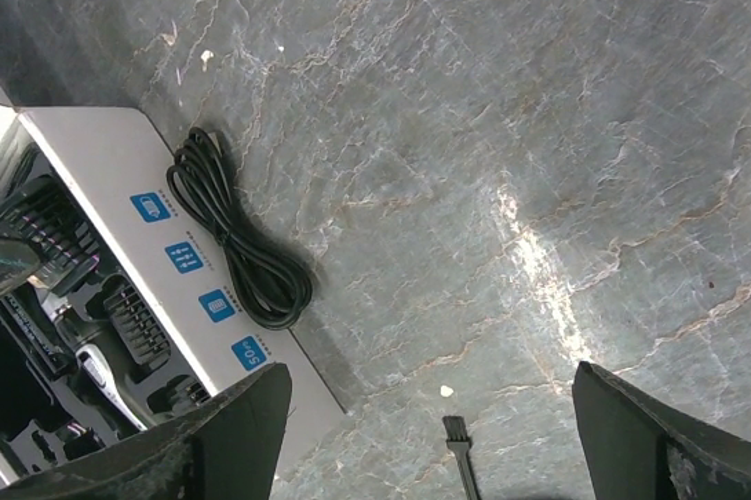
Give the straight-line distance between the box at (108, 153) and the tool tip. The gap is 0.22 metres.
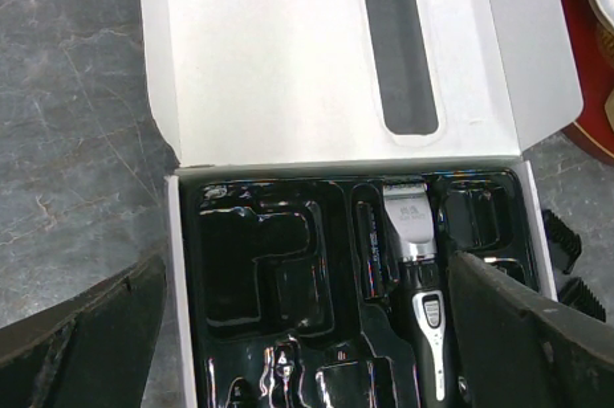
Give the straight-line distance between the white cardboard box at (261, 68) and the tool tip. The gap is 0.22 metres.
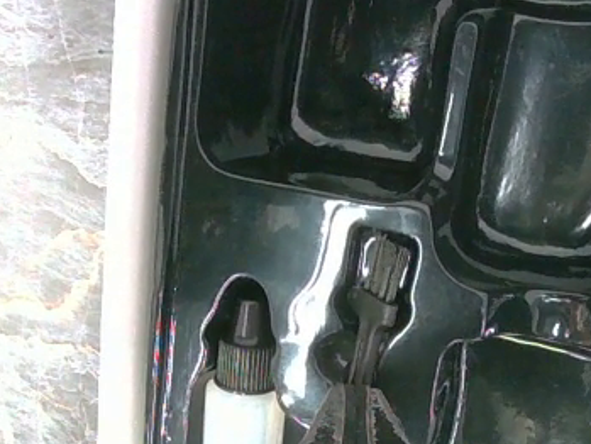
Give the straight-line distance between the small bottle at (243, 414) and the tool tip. The gap is 0.03 metres.
